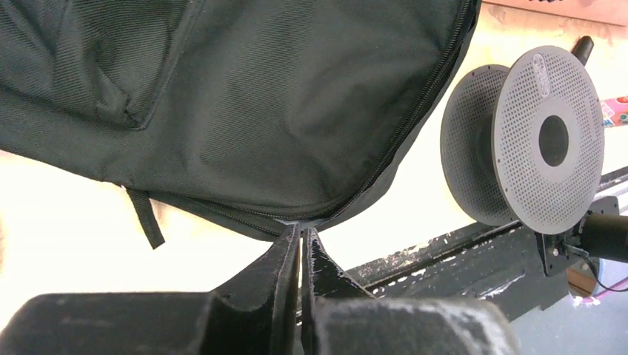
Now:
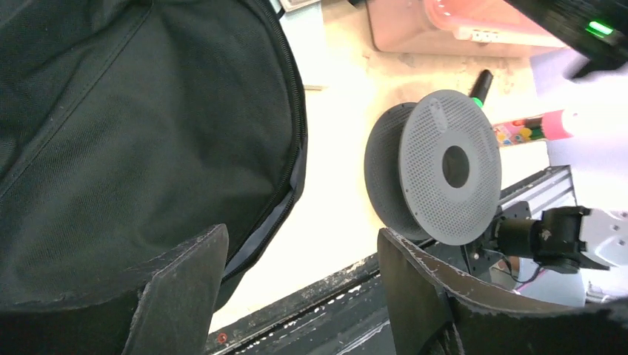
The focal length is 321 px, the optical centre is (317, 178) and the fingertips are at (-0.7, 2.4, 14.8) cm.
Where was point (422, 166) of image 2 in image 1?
[518, 134]
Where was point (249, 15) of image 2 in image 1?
out of view
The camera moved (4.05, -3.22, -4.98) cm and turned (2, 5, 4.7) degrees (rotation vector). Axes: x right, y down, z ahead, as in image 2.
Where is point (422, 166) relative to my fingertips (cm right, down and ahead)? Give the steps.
Same point in image 1: (518, 134)
Lens distortion: small
Corrected for the turn = (518, 134) rotated by (-2, -5, -4.7) degrees = (477, 133)
Parallax in x = 477 - 422 = 55 px
Pixels from centre = 477 - 317 = 160 px
Depth = (focal length * move right - pixels from centre * move ahead) / parallax = (321 * 4.05 - 160 * (-4.98)) / 55 = (1300.05 - (-796.8)) / 55 = 2096.85 / 55 = 38.1 cm
Right of the camera = (x - centre x) * depth / focal length = (422 - 317) * 38.1 / 321 = 12.5 cm
Down from the camera = (y - centre y) * depth / focal length = (166 - 178) * 38.1 / 321 = -1.4 cm
From the fingertips = (right, down, depth) - fingertips = (12.5, -1.4, 38.1) - (-0.7, 2.4, 14.8) = (13.2, -3.8, 23.3) cm
If I closed now, would that point be between the fingertips? no
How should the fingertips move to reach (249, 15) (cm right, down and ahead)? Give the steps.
Same point in image 1: out of view, so can't triangulate
Estimated depth: about 25.6 cm
Right of the camera: about -5.5 cm
Down from the camera: about -13.2 cm
From the fingertips = (right, down, depth) - fingertips = (-5.5, -13.2, 25.6) - (-0.7, 2.4, 14.8) = (-4.8, -15.6, 10.8) cm
If I closed now, would that point be between the fingertips? no
